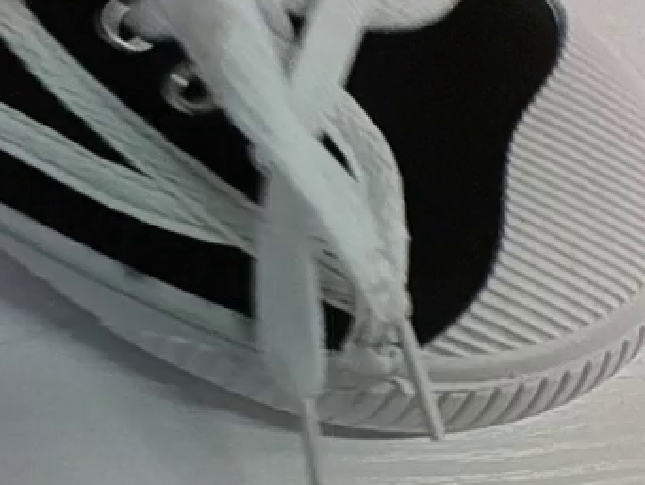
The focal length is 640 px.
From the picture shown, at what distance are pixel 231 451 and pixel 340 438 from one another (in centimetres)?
2.2

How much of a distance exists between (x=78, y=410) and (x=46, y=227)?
46 mm

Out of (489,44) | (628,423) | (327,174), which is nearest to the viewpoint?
(327,174)

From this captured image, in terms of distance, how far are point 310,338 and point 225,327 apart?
14 mm

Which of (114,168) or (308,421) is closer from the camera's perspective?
(114,168)

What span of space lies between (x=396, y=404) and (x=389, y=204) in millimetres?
32

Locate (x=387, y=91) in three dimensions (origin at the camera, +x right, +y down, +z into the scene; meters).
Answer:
(0.010, -0.023, 0.098)

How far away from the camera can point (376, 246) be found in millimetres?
91

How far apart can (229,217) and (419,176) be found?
3.0 centimetres

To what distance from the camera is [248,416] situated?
0.402ft

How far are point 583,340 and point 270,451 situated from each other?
63 mm

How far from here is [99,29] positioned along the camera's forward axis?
87mm

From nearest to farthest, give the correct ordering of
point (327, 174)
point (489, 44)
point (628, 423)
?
point (327, 174) → point (489, 44) → point (628, 423)

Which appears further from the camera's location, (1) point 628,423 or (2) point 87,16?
(1) point 628,423

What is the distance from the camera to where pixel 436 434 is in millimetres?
105

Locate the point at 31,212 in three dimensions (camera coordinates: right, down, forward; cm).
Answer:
(-4.2, -0.4, 8.6)

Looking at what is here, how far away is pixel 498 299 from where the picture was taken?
0.10m

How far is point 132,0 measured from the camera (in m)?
0.09

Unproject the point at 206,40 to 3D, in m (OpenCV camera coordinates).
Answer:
(-0.014, -0.025, 0.075)

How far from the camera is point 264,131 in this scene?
77 mm

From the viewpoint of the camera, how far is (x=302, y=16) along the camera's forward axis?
3.68 inches

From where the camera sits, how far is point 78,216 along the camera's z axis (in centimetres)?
8.6

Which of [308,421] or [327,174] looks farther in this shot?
[308,421]
